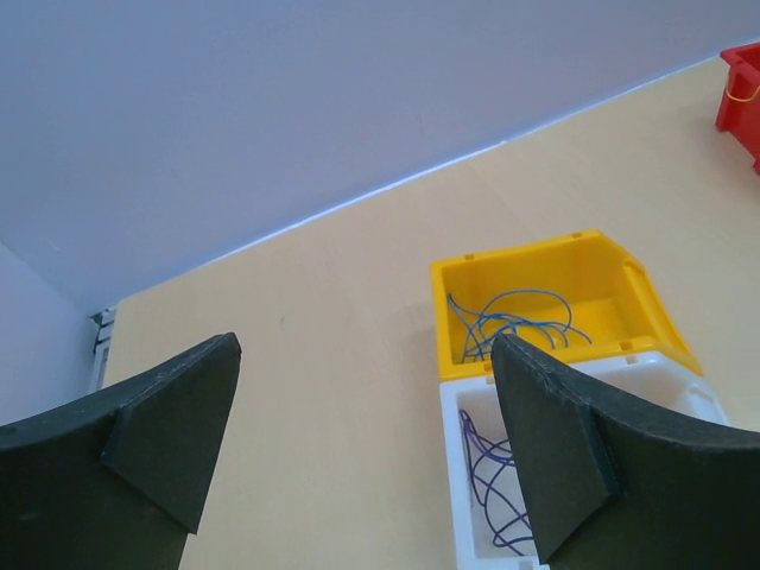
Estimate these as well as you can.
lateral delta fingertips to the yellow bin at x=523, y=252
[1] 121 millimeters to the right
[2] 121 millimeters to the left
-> [1]
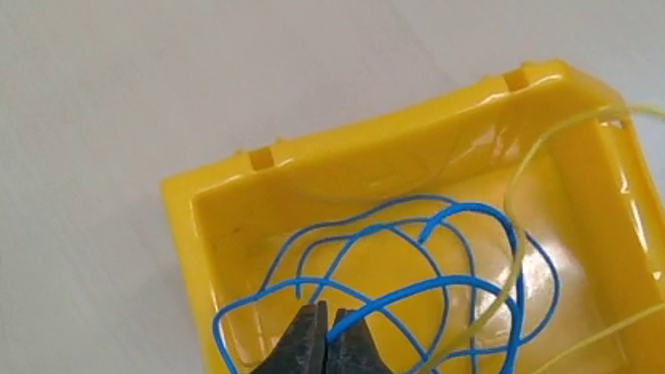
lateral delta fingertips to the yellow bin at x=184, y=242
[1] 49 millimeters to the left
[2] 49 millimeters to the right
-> [1]
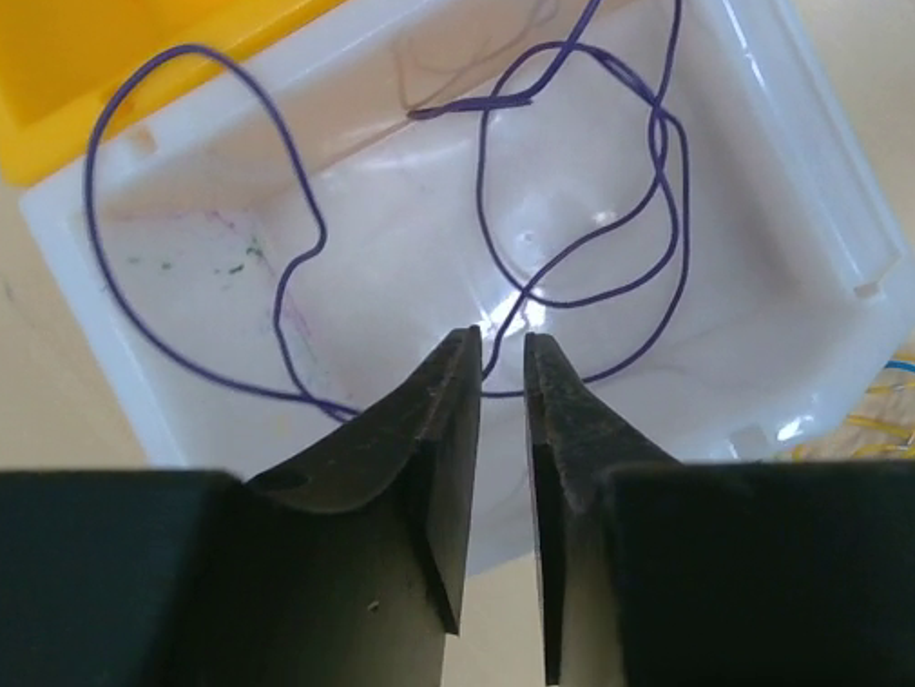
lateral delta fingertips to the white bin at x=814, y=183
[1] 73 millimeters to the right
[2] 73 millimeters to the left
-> [1]
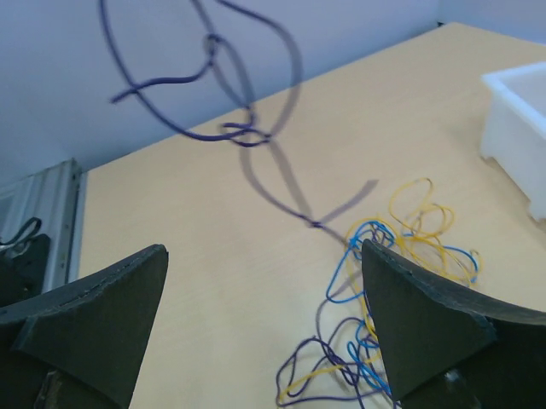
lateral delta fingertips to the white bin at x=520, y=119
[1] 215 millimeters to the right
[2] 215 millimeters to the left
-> [1]
